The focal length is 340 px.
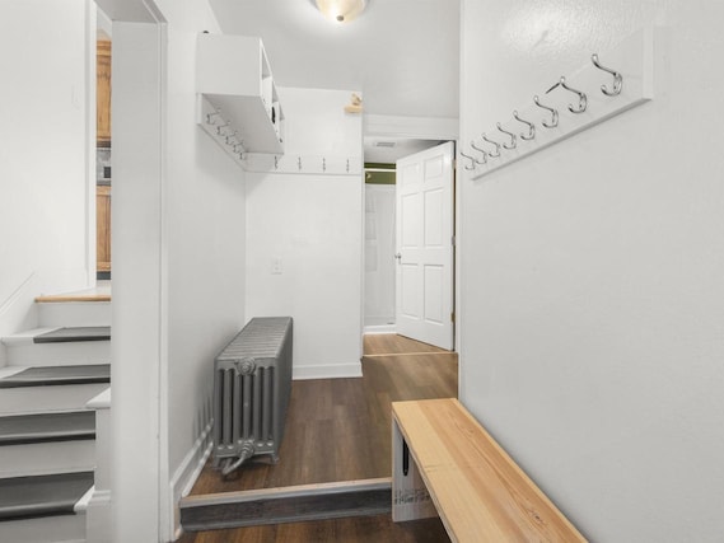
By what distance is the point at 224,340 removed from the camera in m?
2.25

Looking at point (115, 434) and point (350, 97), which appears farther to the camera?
point (350, 97)

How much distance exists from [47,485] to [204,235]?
127cm

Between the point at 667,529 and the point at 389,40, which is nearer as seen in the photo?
the point at 667,529

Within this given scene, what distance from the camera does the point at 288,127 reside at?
289 centimetres

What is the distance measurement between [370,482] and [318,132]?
8.37ft

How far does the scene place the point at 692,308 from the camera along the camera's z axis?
0.52m

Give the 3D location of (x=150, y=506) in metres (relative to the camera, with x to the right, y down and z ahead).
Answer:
(-0.81, 0.91, 1.37)

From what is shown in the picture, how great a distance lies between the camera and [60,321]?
221 centimetres

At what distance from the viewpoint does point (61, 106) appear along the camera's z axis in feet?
8.00

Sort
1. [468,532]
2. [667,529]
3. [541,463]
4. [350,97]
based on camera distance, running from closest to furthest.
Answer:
[667,529]
[468,532]
[541,463]
[350,97]

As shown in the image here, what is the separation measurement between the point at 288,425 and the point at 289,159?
202 cm

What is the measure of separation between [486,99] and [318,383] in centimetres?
235

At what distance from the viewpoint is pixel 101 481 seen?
4.50 ft

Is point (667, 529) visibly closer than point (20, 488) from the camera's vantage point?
Yes

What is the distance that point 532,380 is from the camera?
967 millimetres

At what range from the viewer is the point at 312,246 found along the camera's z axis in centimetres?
293

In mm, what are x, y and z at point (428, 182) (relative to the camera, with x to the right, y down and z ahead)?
(746, -995, 3812)

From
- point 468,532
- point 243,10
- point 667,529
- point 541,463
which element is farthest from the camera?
point 243,10

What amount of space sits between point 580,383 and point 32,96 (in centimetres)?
317

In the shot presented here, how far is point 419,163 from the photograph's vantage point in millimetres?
3925

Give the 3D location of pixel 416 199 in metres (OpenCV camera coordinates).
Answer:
(0.64, -0.84, 3.96)

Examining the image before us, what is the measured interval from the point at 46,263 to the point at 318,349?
6.29 ft
